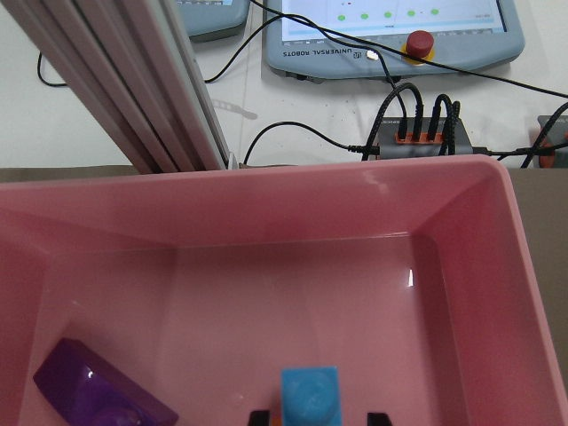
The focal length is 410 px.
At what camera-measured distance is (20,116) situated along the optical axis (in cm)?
52.2

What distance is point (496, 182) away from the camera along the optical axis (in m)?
0.221

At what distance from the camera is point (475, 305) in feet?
0.825

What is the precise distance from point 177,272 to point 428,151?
27.8 centimetres

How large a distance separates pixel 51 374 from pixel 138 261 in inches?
3.67

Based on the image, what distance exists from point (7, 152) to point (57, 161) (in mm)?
70

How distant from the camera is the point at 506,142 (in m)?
0.459

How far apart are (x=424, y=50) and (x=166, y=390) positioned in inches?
16.52

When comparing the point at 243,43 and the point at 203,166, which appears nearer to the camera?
the point at 203,166

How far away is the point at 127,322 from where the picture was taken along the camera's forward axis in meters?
0.299

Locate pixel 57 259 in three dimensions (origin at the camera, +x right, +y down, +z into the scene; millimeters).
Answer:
(-178, 37, 320)

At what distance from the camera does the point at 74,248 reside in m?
0.315

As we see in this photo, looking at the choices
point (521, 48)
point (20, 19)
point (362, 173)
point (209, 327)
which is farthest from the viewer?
point (521, 48)

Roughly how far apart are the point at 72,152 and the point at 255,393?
0.376m

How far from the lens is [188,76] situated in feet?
0.705

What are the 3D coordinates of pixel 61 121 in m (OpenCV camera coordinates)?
(-0.280, -0.114, 0.514)

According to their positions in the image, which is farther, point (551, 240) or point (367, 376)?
point (551, 240)

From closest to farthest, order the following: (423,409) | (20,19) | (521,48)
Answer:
(20,19) → (423,409) → (521,48)

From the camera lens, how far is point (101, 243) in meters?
0.310

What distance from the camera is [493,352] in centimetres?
23.1

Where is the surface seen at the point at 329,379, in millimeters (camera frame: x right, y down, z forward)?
(22, 84, 206)

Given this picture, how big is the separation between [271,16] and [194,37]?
10.3 cm

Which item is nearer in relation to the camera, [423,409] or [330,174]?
[330,174]
